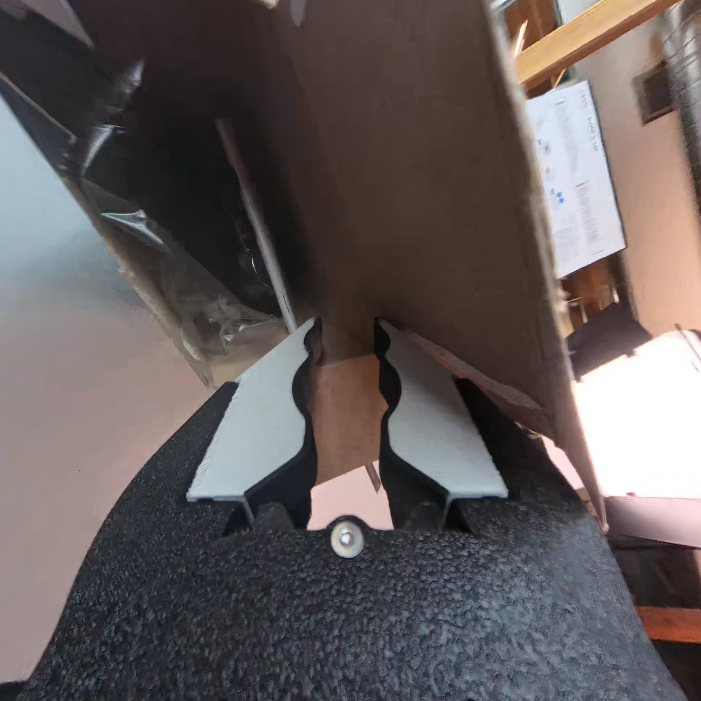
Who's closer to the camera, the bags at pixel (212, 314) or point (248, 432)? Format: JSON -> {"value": "point (248, 432)"}
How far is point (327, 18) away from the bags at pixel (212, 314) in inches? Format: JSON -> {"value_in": 5.0}
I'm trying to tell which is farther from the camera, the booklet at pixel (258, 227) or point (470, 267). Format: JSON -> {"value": "booklet at pixel (258, 227)"}
